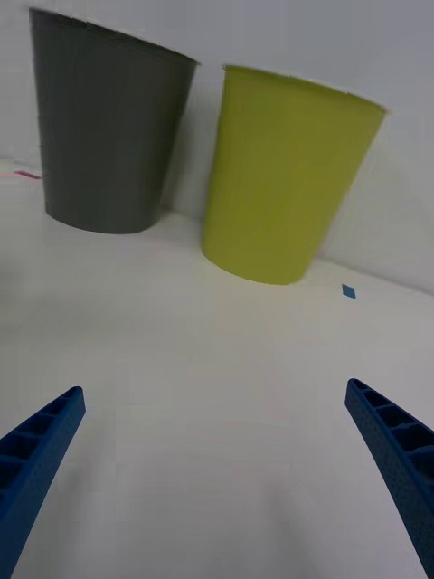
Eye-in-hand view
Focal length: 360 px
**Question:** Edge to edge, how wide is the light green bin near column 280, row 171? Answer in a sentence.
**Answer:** The physical width of the light green bin near column 280, row 171 comes out to 167 millimeters.

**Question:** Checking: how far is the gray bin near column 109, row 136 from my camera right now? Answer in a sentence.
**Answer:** The gray bin near column 109, row 136 sits 410 millimeters from the camera.

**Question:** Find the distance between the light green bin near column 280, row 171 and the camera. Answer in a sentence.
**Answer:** Seen from the camera, the light green bin near column 280, row 171 lies at a depth of 388 millimeters.

